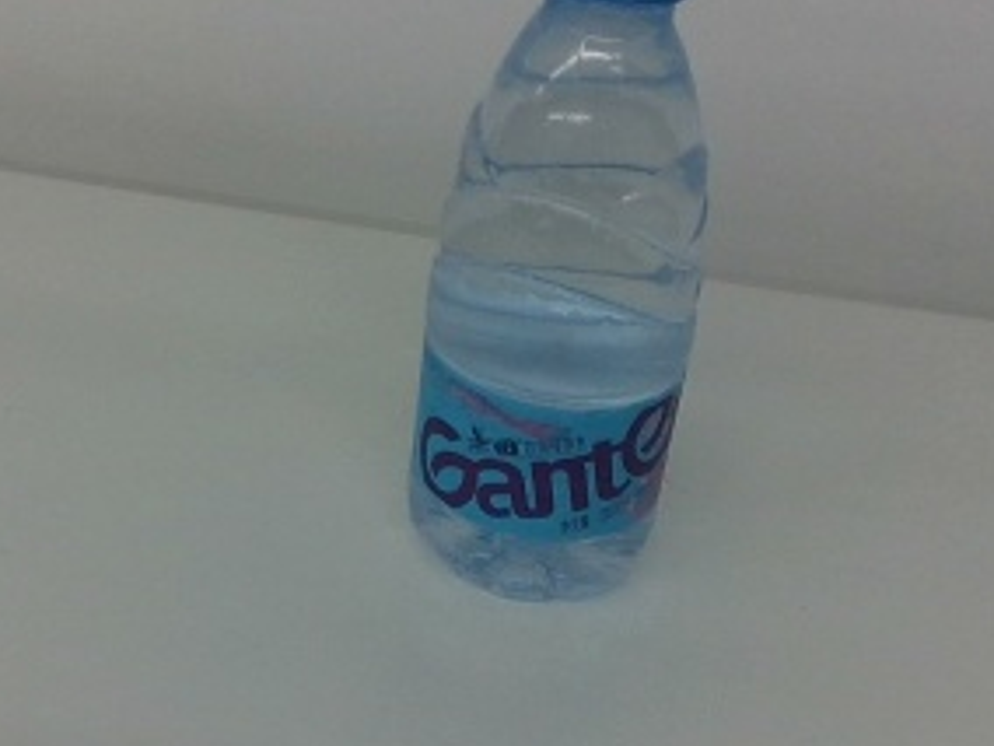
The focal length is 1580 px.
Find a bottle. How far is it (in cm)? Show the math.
Location: (565, 281)
Opposite edges: (442, 232), (696, 260)
Apparent size = √((696 − 442)² + (260 − 232)²) = 256 px
True size ≈ 5.7 cm
Distance from the camera = focal length × true size / apparent size = 1580 × 5.7 / 256 = 35.2 cm
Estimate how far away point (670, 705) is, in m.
0.371
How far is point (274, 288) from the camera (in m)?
0.529
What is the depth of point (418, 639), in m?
0.381
